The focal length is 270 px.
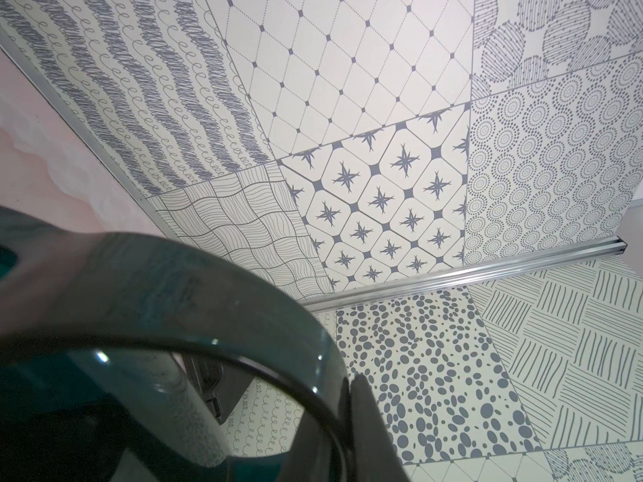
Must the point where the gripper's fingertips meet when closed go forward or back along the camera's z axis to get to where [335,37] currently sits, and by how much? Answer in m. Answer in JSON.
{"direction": "forward", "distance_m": 0.274}

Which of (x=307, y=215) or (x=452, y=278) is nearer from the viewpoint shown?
(x=307, y=215)

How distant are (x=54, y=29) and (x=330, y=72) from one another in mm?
375

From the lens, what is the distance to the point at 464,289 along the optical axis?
0.65 m

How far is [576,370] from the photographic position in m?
0.47

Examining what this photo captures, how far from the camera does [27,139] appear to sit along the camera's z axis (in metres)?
0.37

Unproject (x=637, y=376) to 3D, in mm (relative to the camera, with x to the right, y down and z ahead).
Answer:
(540, 216, 431)

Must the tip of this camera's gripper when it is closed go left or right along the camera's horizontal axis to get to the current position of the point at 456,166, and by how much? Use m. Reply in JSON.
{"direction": "right", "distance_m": 0.248}

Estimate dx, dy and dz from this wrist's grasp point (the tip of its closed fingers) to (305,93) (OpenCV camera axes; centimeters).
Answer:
(-3.0, -26.3, 32.2)

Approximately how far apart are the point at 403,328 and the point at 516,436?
263 mm

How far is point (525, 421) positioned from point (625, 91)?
53.0 cm

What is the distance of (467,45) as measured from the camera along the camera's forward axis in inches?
14.52

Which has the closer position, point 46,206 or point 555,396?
point 46,206

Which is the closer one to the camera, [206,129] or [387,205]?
[206,129]

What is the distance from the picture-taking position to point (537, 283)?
1.974ft

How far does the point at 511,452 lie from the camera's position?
16.76 inches

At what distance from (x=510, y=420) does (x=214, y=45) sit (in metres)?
0.73

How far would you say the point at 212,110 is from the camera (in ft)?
1.44

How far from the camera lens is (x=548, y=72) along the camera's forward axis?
0.39 m

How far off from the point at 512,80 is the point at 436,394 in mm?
531

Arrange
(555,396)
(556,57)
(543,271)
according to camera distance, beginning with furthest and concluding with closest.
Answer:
1. (543,271)
2. (555,396)
3. (556,57)

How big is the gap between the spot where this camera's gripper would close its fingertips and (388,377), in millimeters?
544

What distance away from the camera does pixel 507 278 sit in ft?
2.08

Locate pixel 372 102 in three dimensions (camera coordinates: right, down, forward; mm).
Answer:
(82, -207, 423)

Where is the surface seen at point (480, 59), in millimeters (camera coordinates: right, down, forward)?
(235, -250, 379)

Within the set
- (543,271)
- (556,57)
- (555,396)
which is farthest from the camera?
(543,271)

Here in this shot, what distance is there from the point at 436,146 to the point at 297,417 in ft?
1.90
